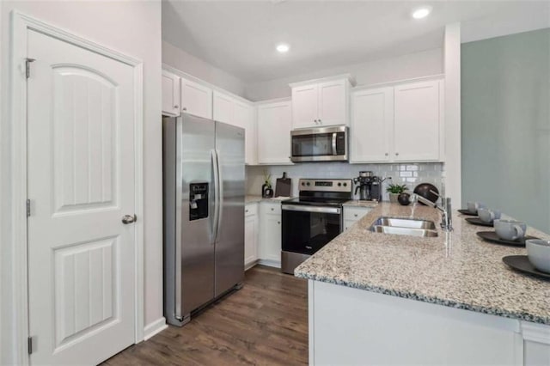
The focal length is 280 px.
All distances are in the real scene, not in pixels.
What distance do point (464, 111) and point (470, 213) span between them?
1.57 meters

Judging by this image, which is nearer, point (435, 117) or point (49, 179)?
point (49, 179)

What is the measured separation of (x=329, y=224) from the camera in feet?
10.7

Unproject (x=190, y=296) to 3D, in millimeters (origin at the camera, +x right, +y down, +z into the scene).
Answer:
(-720, 969, 2357)

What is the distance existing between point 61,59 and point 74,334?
1650 mm

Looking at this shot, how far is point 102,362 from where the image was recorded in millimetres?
1834

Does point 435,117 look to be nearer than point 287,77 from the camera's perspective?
Yes

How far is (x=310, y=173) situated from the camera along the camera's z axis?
4.02m

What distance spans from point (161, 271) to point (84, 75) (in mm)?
1507

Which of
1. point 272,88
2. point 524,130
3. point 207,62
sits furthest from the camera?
point 272,88

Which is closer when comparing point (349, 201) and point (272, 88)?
point (349, 201)

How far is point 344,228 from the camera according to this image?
322 centimetres

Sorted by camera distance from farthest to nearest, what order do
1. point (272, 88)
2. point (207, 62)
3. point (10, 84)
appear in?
point (272, 88)
point (207, 62)
point (10, 84)

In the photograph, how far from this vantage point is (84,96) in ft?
5.64

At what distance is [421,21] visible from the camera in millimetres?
2646

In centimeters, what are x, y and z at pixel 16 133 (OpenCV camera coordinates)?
(-134, -26, 143)

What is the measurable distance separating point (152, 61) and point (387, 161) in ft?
8.75

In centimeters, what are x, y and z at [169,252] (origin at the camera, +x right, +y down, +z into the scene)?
(-88, 58, 232)

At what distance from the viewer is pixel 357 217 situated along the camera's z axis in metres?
3.13

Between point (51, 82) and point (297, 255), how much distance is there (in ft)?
9.21

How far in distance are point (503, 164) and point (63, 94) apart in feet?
12.7

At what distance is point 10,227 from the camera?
4.68 ft

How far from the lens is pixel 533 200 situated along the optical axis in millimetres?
2824
